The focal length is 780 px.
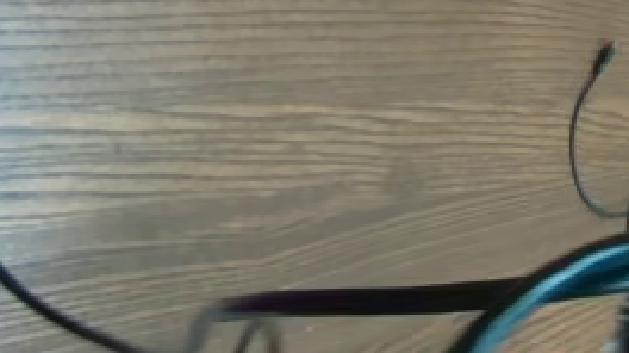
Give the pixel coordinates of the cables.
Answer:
(36, 304)

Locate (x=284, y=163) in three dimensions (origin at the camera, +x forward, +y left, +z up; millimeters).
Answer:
(503, 16, 8)

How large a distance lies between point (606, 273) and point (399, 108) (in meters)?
0.43

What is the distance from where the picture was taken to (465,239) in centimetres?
60.8

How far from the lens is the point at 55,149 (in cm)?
41.8

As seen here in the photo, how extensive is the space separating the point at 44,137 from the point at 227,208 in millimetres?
107

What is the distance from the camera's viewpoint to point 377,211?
550 mm

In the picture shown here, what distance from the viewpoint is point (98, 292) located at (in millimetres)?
427

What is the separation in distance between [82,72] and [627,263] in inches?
13.46

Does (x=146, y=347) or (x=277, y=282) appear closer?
(x=146, y=347)

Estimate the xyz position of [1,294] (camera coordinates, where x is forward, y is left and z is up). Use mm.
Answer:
(399, 141, -54)

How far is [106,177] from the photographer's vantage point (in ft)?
1.42

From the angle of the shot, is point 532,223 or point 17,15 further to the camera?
point 532,223

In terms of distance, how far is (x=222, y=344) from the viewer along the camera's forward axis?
468mm

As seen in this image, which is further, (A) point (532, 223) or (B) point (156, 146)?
(A) point (532, 223)

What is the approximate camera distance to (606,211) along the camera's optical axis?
2.443 feet

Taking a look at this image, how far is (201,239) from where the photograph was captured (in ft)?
1.52

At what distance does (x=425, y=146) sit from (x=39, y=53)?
27.5cm
